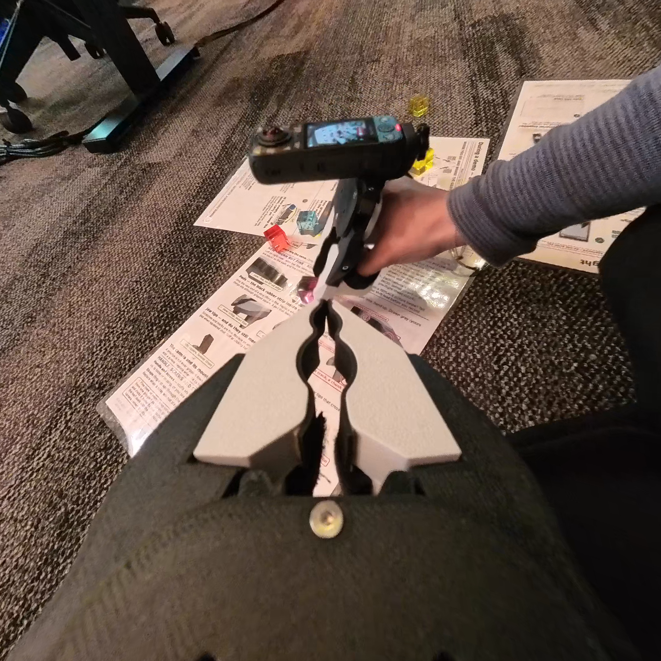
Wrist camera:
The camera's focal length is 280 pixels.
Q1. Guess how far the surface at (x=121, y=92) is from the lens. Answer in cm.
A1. 91.9 centimeters

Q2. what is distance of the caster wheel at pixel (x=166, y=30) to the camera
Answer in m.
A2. 1.084 meters

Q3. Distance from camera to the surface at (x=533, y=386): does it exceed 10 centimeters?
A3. yes

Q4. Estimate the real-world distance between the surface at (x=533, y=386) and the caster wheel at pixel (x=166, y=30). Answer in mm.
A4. 1694 millimeters

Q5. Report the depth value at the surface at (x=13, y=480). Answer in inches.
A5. 12.2 inches

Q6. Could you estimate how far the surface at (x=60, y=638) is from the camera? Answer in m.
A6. 0.040 meters

